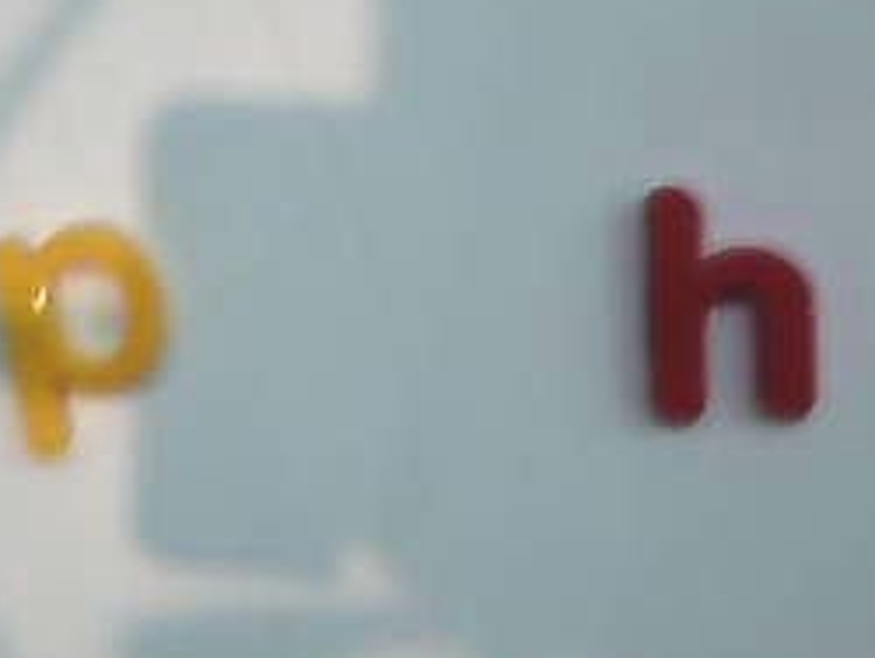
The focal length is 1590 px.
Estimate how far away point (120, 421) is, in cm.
22.8
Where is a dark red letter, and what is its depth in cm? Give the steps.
Location: (691, 281)
Opposite edges: (647, 305), (812, 300)
Size in the image = sqrt((812 - 647)^2 + (305 - 300)^2) = 165 px
Physical size: about 2.0 cm
Depth = focal length * physical size / size in the image = 1590 * 2.0 / 165 = 19.3 cm
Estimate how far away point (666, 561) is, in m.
0.22
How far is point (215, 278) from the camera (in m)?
0.22
